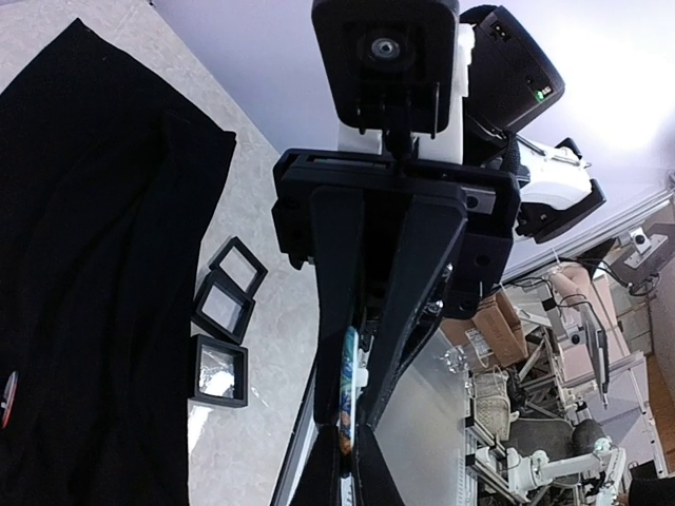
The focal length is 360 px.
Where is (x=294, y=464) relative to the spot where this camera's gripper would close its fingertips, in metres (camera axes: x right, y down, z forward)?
(-0.051, 0.213, 0.310)

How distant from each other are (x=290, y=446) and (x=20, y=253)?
0.369m

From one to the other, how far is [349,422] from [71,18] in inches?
25.01

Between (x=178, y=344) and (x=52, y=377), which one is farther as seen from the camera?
(x=178, y=344)

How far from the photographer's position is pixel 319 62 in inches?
24.95

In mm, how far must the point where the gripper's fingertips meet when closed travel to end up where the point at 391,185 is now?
84

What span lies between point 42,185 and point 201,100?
1.142 ft

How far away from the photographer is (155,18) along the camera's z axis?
0.548 m

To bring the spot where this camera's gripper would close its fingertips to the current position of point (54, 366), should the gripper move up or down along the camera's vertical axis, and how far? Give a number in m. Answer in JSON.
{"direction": "down", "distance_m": 0.042}

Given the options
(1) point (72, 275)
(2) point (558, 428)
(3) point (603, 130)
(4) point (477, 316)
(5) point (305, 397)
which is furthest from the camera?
(2) point (558, 428)

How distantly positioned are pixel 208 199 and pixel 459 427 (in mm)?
763

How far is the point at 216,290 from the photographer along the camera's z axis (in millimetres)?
428

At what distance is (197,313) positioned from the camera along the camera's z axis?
0.381 meters

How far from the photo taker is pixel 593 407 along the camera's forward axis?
2.965 metres

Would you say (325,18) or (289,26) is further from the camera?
(289,26)

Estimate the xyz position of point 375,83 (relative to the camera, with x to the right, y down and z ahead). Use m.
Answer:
(0.011, -0.044, 0.090)

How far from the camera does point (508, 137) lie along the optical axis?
178 millimetres

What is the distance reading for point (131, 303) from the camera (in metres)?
0.321

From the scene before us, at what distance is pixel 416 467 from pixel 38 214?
27.17 inches

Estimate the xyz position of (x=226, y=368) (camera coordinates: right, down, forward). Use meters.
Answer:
(-0.122, 0.132, 0.384)

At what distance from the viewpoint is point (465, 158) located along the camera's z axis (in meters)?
0.196

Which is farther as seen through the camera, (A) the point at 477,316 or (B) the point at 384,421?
(A) the point at 477,316

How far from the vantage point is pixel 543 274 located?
81.0 cm

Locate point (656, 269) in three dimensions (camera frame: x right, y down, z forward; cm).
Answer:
(70.0, 4.3, 59.3)

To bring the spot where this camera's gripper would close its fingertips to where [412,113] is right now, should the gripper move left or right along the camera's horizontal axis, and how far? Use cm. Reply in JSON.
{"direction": "right", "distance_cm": 2.1}

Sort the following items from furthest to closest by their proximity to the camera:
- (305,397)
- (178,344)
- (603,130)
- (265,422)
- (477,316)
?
(477,316), (603,130), (305,397), (265,422), (178,344)

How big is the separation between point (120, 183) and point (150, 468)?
30.2cm
